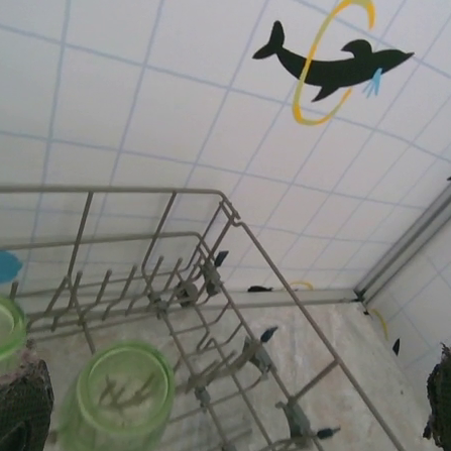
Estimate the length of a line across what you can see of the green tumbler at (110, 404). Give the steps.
Actual size ~ 6.3 cm
Endpoints: (73, 384), (161, 431)
Size in pixels = sqrt((161 - 73)**2 + (431 - 384)**2) = 100 px
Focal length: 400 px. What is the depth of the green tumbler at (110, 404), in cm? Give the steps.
Depth = focal length * actual size / size in pixels = 400 * 6.3 / 100 = 25.2 cm
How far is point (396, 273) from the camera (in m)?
0.712
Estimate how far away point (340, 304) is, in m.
0.680
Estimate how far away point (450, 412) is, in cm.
8.7
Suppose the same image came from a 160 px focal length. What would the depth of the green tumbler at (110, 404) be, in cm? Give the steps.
Depth = focal length * actual size / size in pixels = 160 * 6.3 / 100 = 10.1 cm
